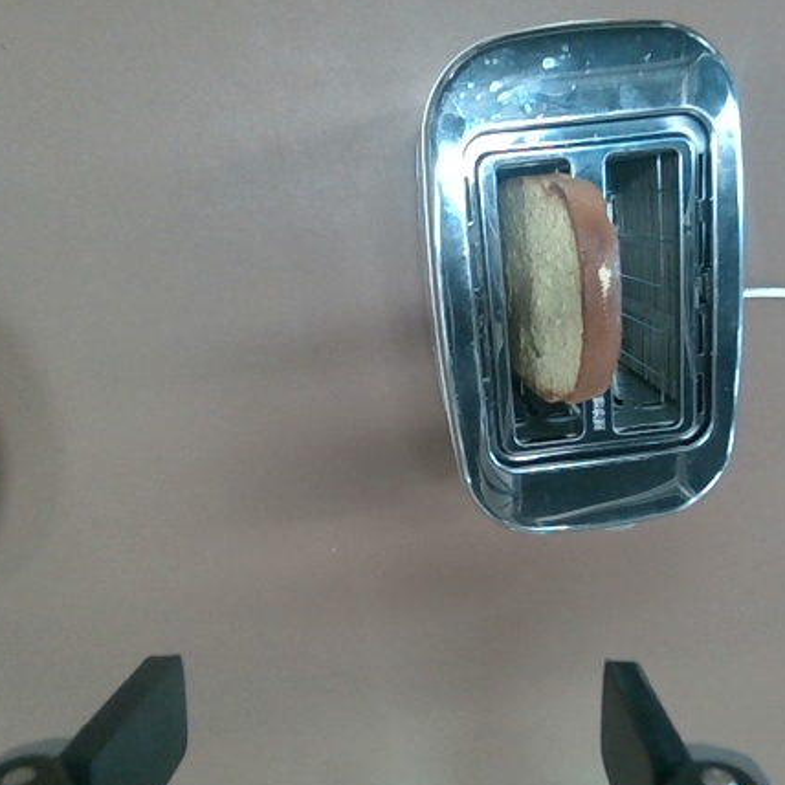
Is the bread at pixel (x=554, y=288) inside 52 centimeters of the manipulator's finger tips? Yes
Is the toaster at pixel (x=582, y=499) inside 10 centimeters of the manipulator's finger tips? No
